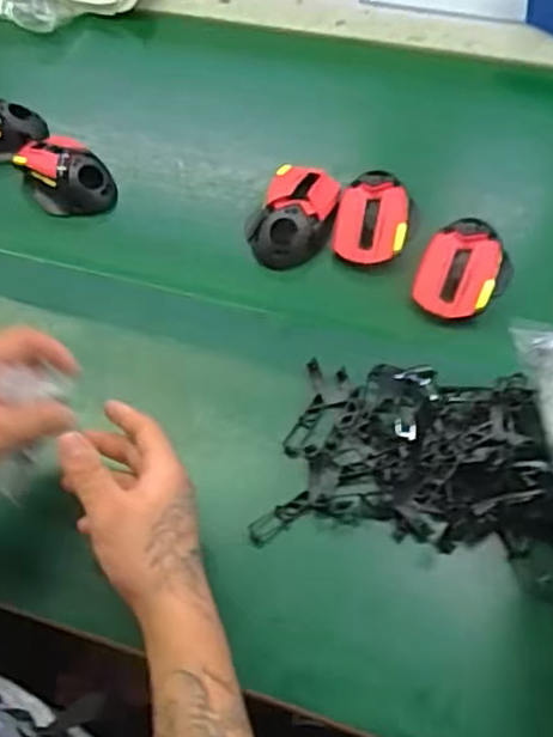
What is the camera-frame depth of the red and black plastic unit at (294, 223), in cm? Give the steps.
Opposite edges: (319, 168), (271, 269)
Real size across the view ~ 10.8 cm
Size in pixels = sqrt((319 - 271)**2 + (269 - 168)**2) = 112 px
Focal length ~ 710 px
Depth = focal length * real size / size in pixels = 710 * 10.8 / 112 = 68.5 cm
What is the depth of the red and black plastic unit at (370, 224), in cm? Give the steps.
Opposite edges: (369, 171), (369, 266)
Real size across the view ~ 9.1 cm
Size in pixels = 266 - 171 = 95 px
Depth = focal length * real size / size in pixels = 710 * 9.1 / 95 = 68.0 cm
